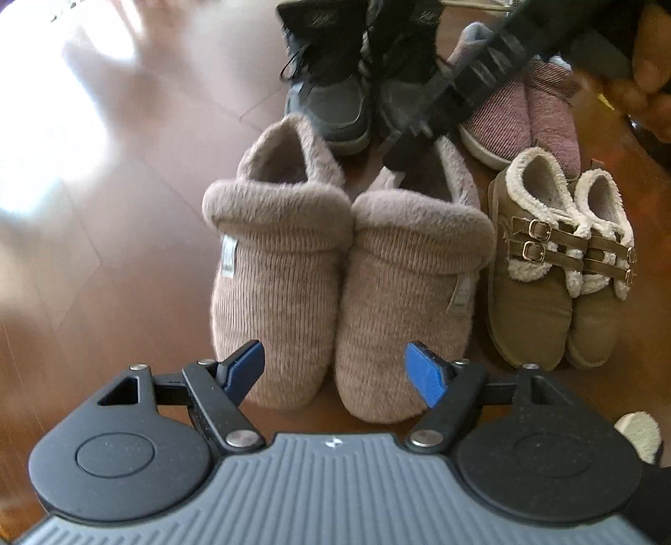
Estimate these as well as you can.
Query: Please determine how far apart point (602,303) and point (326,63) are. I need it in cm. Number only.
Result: 42.0
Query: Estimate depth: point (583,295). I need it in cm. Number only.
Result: 25.1
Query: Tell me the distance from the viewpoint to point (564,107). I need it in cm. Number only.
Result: 30.2
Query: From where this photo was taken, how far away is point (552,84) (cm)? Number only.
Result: 28.7
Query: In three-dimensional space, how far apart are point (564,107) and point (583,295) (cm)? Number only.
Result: 26.8
